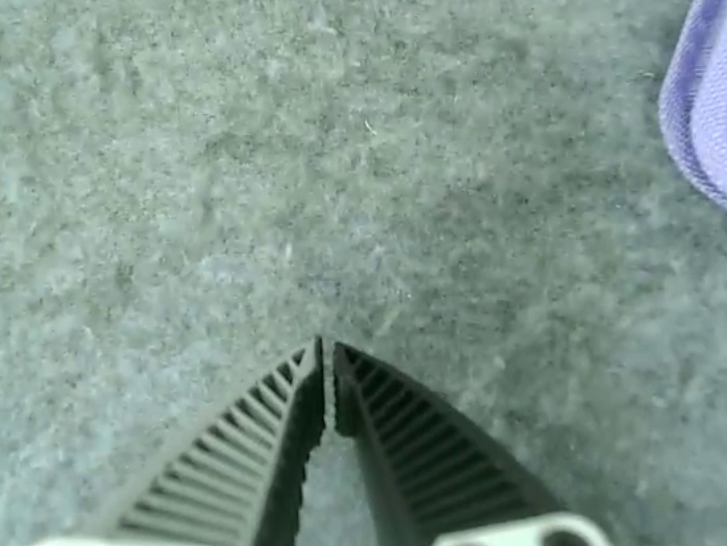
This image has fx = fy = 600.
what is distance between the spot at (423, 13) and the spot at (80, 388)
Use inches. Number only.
6
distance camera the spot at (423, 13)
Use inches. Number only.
7
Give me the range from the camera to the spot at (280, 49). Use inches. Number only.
7
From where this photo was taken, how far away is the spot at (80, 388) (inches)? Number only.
6
